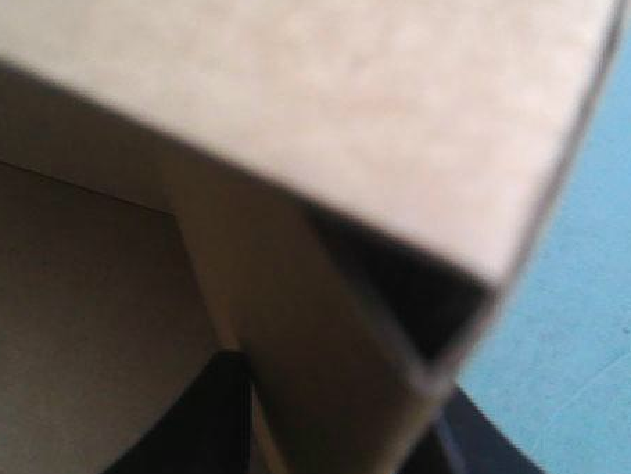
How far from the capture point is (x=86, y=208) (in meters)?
0.240

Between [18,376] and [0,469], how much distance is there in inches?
1.07

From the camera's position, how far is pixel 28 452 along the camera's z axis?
20.7 cm

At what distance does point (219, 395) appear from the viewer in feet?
0.325

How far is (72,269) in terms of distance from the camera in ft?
0.756

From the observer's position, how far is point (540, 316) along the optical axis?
24.1 centimetres

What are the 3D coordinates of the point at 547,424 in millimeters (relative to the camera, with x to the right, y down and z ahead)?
(75, 61, 225)

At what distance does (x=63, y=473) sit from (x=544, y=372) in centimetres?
15.5

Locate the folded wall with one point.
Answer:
[290,43]

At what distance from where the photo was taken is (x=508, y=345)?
23.6 cm

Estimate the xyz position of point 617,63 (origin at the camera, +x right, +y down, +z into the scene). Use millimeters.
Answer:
(130, -75, 295)

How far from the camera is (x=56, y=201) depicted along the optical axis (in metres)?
0.238

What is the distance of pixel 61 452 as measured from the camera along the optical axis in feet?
0.680

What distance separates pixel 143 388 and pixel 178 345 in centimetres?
1.7

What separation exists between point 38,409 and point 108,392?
21mm
